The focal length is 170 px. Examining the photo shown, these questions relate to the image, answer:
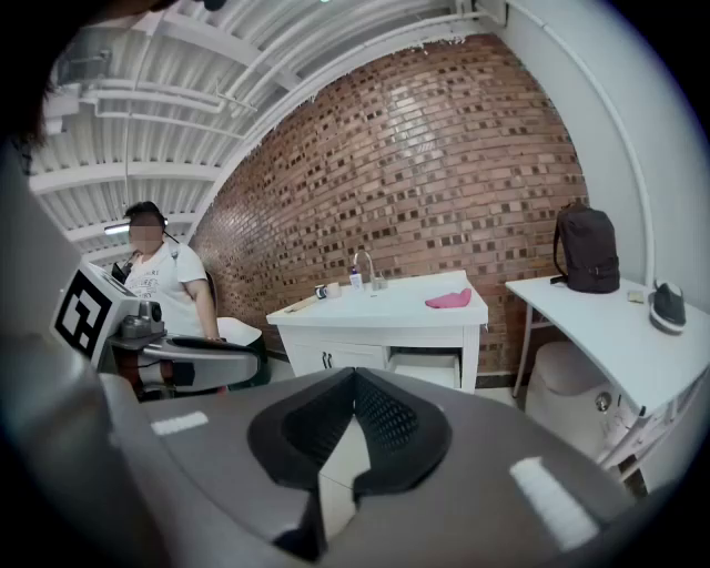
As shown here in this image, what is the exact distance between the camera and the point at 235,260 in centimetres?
190.3

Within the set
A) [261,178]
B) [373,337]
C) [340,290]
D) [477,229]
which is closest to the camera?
[373,337]

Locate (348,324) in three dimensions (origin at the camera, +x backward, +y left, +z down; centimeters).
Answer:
(-63.4, 2.8, 15.5)

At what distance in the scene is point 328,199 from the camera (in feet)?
3.612

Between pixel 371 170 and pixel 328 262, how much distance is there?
0.688 meters

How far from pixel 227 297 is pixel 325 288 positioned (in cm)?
215.1

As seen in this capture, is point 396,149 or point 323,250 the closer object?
point 396,149

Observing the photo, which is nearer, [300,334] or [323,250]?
[300,334]

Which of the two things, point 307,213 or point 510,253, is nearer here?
point 510,253

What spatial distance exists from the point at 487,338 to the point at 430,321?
2.274 ft

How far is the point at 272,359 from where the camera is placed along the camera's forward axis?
1.992m

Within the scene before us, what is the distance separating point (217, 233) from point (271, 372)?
2142 millimetres

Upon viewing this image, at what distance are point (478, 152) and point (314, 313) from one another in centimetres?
121.3

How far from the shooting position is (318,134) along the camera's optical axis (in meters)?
1.005

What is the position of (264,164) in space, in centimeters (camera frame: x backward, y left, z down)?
(-132.2, 90.1, -117.7)

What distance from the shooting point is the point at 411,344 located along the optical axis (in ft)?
1.821

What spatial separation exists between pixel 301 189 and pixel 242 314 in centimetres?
194.3

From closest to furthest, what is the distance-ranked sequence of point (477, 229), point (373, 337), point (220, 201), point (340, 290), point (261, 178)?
1. point (373, 337)
2. point (477, 229)
3. point (340, 290)
4. point (261, 178)
5. point (220, 201)

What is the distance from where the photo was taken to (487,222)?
0.716 m

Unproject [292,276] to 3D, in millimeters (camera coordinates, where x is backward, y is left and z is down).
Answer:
(-1436, 568, -66)

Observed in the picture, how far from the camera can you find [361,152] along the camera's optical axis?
91.8 centimetres

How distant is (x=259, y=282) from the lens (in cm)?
172.7

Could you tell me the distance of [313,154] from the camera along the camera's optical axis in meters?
1.069
